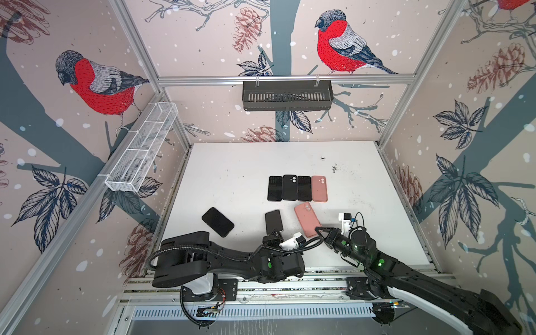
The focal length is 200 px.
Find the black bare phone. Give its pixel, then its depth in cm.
(304, 182), 106.4 cm
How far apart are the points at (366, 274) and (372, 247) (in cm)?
9.7
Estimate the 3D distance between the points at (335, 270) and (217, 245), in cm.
55.3
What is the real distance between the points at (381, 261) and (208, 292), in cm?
53.8
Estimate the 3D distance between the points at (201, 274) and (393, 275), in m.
0.528
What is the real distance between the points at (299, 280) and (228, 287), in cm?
27.0
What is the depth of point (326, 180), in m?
1.074
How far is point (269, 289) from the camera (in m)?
0.759
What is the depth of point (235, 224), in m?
0.915
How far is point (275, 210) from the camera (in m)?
0.944
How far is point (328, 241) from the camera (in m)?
0.717
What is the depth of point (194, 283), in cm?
54.6
